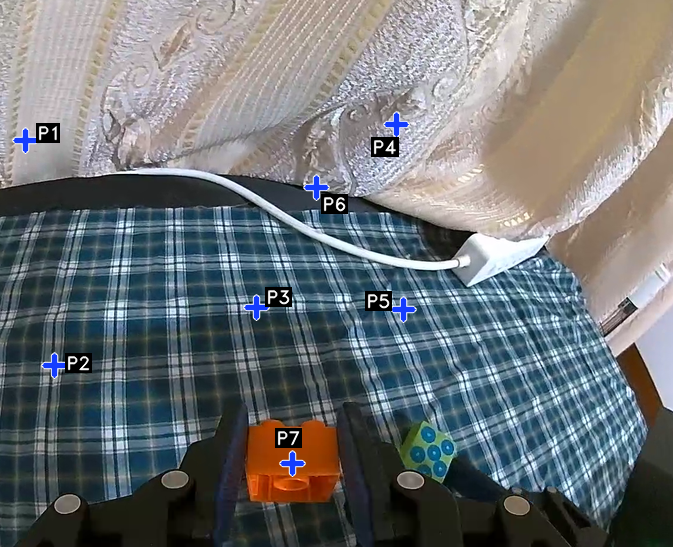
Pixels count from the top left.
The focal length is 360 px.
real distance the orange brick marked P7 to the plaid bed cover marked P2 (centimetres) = 14.5
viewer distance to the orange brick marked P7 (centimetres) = 10.9
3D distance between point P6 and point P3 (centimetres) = 13.4
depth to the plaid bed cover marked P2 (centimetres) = 14.8
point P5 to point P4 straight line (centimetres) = 13.8
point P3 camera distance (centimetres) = 22.6
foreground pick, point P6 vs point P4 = point P4
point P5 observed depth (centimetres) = 27.7
